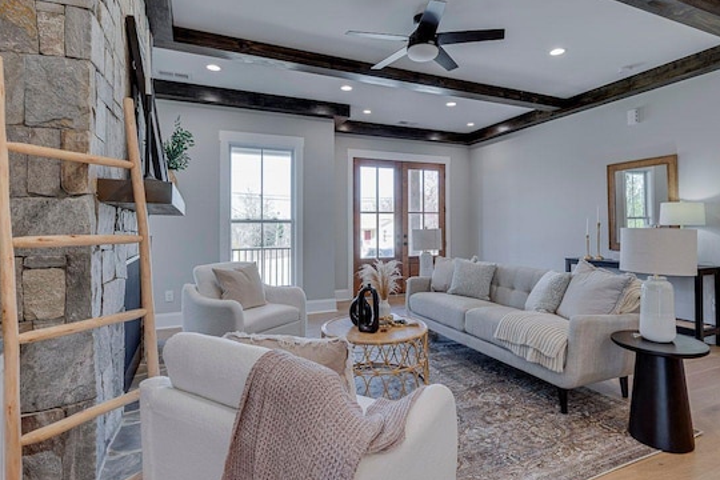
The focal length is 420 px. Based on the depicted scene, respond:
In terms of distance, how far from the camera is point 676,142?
13.9 feet

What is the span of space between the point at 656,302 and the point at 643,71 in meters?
3.40

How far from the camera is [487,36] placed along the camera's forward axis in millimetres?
3161

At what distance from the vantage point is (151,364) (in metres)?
1.69

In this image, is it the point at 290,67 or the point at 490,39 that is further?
the point at 290,67

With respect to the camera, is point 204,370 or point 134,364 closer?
point 204,370

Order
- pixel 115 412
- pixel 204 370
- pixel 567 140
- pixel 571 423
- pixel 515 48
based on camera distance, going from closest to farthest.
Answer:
pixel 204 370
pixel 115 412
pixel 571 423
pixel 515 48
pixel 567 140

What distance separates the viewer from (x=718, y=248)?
394 centimetres

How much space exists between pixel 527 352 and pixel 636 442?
749 millimetres

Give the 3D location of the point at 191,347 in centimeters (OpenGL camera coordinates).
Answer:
(-51, -32, -130)

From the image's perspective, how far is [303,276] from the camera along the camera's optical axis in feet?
18.4

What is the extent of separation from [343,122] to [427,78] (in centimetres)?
187

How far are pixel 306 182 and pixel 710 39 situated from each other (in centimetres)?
451

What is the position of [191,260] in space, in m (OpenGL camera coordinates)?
(-2.01, -0.25, -5.12)

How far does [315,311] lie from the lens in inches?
223

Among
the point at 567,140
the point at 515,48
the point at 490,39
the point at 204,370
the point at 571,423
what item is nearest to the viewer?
the point at 204,370

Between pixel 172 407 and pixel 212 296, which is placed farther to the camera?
pixel 212 296

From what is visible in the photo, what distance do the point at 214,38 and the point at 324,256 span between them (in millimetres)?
2977

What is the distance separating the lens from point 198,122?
513cm

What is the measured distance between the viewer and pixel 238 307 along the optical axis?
10.5 ft

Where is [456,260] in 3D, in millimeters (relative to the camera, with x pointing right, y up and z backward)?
(1038, -220, -4430)

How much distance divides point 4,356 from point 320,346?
0.89 meters

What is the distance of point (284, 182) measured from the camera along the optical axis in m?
5.63
